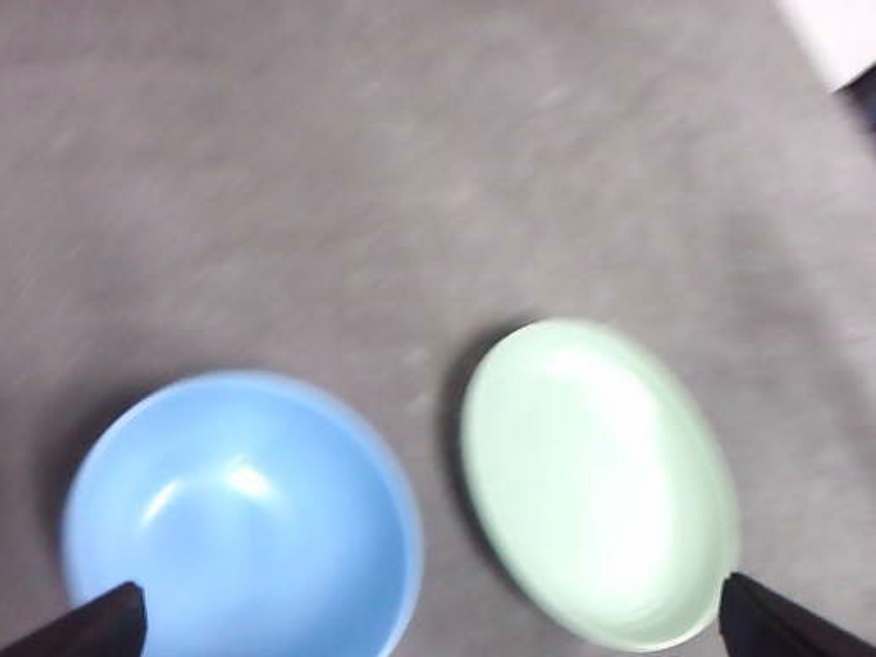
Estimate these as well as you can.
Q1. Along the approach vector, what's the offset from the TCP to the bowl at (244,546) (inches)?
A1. It's 8.0 in.

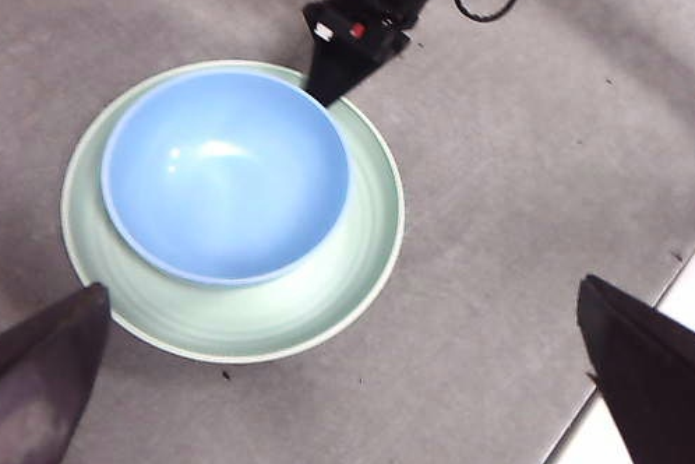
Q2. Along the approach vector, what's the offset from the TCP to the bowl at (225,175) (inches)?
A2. It's 11.0 in.

